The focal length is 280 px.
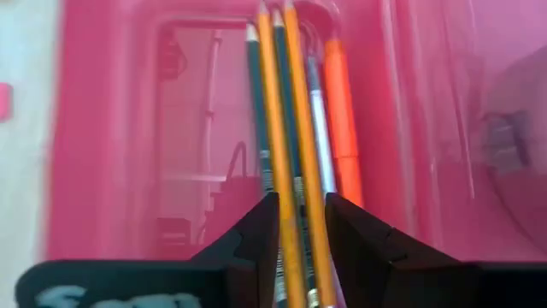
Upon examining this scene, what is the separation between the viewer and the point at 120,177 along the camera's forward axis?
0.15 m

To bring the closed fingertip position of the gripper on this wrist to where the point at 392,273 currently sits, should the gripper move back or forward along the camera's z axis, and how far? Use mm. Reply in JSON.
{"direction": "back", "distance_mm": 52}

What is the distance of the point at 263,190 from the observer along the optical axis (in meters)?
0.14

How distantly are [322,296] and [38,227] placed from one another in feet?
0.49

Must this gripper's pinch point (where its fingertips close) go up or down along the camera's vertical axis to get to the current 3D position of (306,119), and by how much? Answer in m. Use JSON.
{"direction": "up", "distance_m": 0.038}

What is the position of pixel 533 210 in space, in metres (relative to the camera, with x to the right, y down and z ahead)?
(0.125, 0.026, 0.133)

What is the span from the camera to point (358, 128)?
5.96 inches

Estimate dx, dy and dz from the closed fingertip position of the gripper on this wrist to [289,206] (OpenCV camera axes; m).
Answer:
(-0.004, 0.006, 0.027)

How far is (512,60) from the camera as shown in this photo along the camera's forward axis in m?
0.15

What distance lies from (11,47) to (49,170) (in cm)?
7.7

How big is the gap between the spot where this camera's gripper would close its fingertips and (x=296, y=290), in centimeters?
4.9

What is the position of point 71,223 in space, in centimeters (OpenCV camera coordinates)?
(-10.8, 3.6, 14.5)

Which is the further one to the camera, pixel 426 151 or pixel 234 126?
pixel 234 126

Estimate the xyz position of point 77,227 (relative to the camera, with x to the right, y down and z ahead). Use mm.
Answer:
(-105, 37, 145)

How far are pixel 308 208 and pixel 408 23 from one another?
0.351 feet

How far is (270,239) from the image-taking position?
0.07 m

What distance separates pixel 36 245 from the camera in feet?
0.47

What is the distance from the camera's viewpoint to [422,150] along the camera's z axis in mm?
135

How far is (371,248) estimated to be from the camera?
0.07 m

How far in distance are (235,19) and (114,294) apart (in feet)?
0.53

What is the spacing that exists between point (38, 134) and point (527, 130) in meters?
0.26

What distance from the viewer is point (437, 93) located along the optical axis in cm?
14.2

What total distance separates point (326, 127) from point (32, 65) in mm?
172
